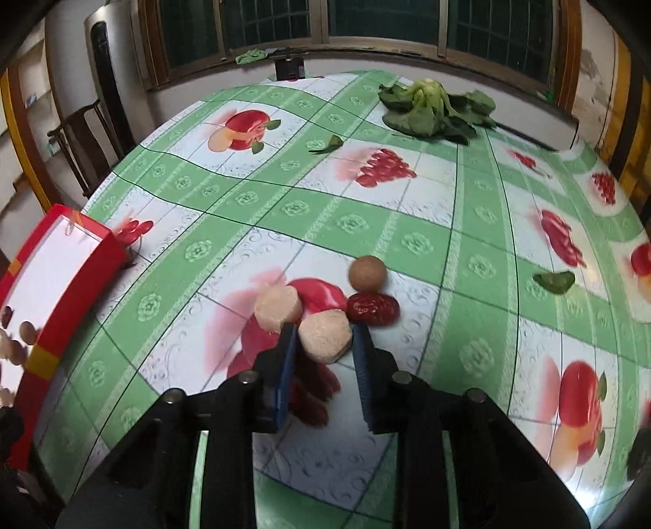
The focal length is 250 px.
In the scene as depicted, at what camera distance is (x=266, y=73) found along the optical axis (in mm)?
1013

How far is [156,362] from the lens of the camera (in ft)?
0.380

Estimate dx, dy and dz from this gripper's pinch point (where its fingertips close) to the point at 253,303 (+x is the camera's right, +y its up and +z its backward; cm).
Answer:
(-4.1, 1.6, -1.2)

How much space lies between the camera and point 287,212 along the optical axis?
192 mm

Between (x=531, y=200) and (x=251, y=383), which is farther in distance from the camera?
(x=531, y=200)

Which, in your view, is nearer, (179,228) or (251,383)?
(251,383)

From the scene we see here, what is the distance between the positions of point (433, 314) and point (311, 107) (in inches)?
12.24

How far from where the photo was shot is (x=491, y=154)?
27.3 centimetres

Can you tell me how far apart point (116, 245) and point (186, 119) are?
257mm

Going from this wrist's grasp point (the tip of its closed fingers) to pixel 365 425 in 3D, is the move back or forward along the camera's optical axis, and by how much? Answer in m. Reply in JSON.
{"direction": "back", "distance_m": 0.032}

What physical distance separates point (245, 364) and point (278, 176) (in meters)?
0.178

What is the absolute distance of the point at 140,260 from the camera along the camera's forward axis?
16.9 cm

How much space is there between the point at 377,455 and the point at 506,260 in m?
0.159

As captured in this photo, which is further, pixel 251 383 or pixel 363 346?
pixel 363 346

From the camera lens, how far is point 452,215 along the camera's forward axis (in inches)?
7.23

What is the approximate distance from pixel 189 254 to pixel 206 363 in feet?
0.292

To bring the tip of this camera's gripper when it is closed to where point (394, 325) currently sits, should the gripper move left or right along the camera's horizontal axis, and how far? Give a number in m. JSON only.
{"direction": "right", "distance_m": 0.038}

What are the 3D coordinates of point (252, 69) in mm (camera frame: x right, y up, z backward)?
(-383, 1088, -1009)

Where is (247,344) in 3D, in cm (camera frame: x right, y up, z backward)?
(-4.0, -4.0, -12.5)

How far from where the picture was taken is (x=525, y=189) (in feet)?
0.715

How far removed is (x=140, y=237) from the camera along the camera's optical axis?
7.42 inches

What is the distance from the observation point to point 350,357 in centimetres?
11.9

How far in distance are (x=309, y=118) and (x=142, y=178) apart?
0.231m

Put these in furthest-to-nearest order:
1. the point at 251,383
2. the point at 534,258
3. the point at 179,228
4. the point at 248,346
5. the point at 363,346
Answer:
the point at 179,228 > the point at 534,258 > the point at 248,346 > the point at 363,346 > the point at 251,383

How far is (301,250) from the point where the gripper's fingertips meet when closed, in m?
0.063

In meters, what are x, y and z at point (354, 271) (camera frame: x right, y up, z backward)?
(0.017, -0.001, -0.133)

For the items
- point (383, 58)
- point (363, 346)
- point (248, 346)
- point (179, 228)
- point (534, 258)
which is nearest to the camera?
point (363, 346)
